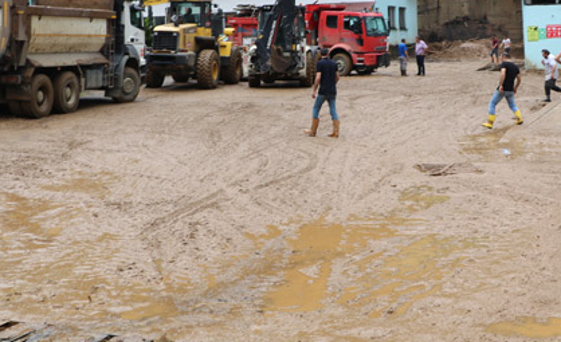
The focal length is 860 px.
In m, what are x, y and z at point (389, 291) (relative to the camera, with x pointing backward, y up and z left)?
(-7.36, -1.03, -0.93)

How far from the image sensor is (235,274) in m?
8.12

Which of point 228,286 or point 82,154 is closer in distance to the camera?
point 228,286

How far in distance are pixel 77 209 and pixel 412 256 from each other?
440cm

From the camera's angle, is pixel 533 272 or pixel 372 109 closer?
pixel 533 272

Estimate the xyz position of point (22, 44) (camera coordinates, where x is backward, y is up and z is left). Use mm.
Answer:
(-17166, 2526, 5174)

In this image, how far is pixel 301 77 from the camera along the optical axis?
83.4ft

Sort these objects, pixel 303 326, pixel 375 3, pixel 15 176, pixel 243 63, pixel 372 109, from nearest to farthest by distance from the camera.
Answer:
pixel 303 326 → pixel 15 176 → pixel 372 109 → pixel 243 63 → pixel 375 3

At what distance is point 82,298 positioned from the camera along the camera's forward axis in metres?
7.32

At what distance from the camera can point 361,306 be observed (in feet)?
23.0

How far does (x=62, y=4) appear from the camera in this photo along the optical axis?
68.4ft

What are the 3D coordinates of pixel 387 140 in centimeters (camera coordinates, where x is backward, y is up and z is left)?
(-1591, 57, -197)

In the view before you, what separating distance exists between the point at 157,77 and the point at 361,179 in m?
13.9

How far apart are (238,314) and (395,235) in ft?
9.67

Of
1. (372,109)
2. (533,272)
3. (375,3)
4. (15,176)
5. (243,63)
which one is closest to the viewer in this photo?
(533,272)

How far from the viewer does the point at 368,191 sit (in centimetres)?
1165

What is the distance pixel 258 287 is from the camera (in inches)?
302

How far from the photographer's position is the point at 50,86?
60.7ft

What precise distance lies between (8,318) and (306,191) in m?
5.63

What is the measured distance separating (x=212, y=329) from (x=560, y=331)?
2538mm

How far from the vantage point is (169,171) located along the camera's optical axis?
13.1 meters

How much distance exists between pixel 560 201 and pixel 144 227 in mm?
5023

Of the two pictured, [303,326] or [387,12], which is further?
[387,12]
